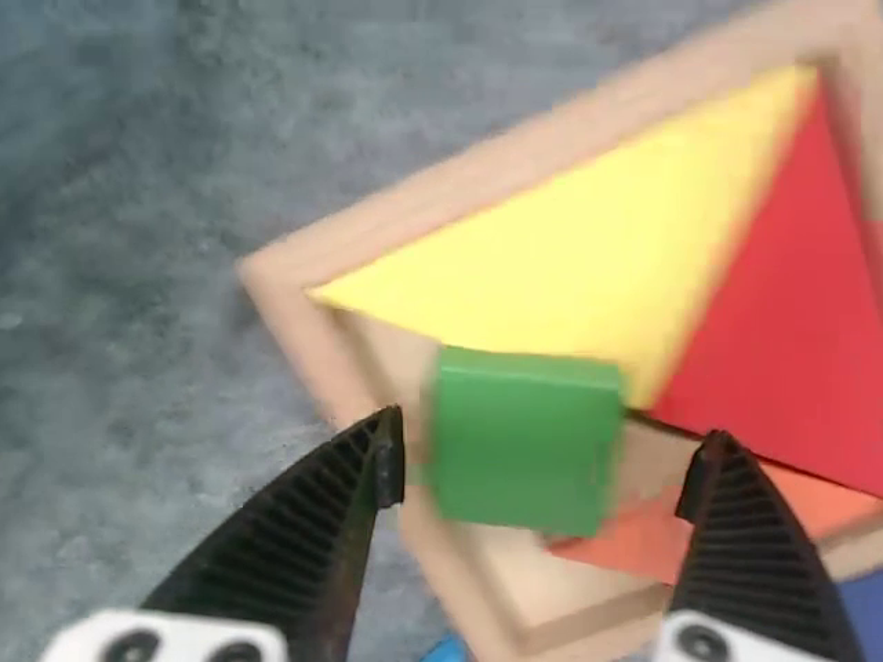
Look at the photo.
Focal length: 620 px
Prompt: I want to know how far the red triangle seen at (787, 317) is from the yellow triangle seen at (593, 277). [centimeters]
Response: About 3.9cm

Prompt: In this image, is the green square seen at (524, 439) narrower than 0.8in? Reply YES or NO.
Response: NO

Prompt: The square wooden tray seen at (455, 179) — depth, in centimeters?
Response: About 11.2cm

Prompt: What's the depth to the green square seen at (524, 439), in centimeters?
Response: About 12.1cm

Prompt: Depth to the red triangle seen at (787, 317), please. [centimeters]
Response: About 12.2cm

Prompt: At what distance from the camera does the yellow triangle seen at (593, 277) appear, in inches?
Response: About 4.6in

